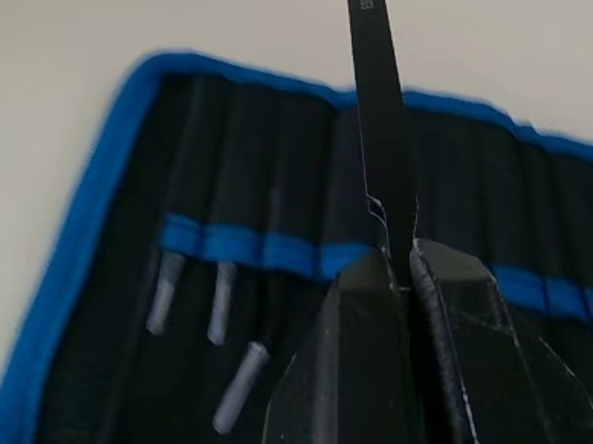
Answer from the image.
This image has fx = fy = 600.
Input: Would the surface at (534,395) be more than 4 cm from the camera in this shot? Reply YES or NO.
Output: YES
Input: Estimate the distance that separates the surface at (534,395) and the surface at (407,173). Use a full sentence.
Output: From the surface at (534,395) to the surface at (407,173) it is 5.1 cm.
Input: Check which of the surface at (2,400) and the surface at (407,173) is farther from the camera. Use a full sentence.
Output: Seen from the camera, of the surface at (2,400) and the surface at (407,173) the further one is the surface at (2,400).
Input: Tell me how far into the scene the surface at (202,153) sits, measured from the camera. Tell me briefly.
Output: The depth of the surface at (202,153) is 20.9 cm.
Input: Who is nearer to the camera, the surface at (485,254) or the surface at (482,437)? Use a full sentence.
Output: Between the surface at (485,254) and the surface at (482,437), the one closer to the camera is the surface at (482,437).
